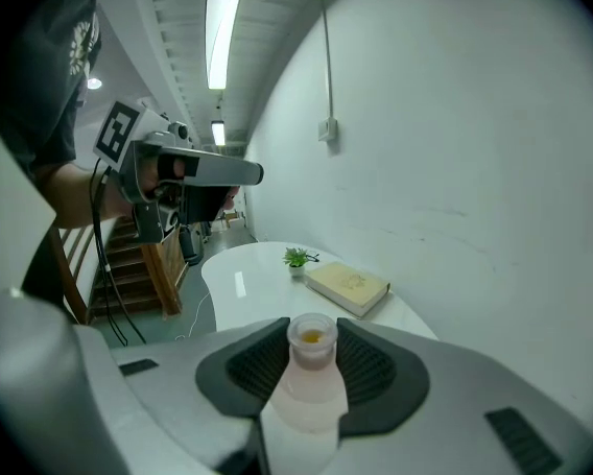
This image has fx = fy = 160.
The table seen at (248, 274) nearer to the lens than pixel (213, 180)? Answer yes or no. no
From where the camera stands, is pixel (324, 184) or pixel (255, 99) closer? pixel (324, 184)
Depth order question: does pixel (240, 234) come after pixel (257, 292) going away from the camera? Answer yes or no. yes
